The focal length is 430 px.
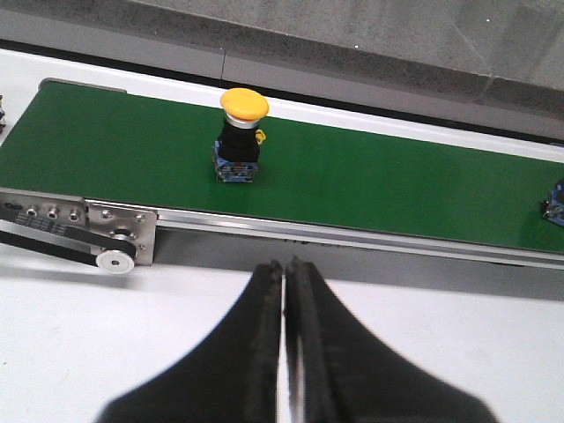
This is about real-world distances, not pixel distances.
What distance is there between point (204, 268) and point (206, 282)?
0.015 m

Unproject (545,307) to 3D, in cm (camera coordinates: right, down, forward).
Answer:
(26.4, 11.7, 43.9)

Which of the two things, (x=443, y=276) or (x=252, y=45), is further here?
(x=252, y=45)

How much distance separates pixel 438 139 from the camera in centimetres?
64.1

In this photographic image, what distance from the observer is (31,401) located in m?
0.281

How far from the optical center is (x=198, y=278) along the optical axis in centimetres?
37.6

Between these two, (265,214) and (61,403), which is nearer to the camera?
(61,403)

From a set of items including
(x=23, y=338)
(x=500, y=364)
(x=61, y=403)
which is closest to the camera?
(x=61, y=403)

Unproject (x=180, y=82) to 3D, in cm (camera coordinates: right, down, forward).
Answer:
(-14.1, -15.1, 59.7)

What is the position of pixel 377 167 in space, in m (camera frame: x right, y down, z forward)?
(0.095, -0.024, 0.433)

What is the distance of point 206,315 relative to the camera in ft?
1.156

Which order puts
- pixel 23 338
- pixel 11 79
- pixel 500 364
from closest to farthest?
1. pixel 23 338
2. pixel 500 364
3. pixel 11 79

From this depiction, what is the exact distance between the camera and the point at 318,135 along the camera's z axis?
0.452 m

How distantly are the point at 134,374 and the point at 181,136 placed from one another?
0.204 meters

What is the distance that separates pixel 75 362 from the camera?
304 millimetres

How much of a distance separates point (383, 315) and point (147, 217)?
0.734 feet

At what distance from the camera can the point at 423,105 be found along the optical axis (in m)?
0.648

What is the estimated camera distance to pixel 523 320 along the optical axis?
1.383 feet

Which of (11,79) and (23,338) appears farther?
(11,79)

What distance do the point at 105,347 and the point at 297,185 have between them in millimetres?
198

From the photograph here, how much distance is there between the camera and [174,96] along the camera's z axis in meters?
0.569

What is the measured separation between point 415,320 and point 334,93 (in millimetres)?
353

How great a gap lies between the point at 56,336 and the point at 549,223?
445 mm
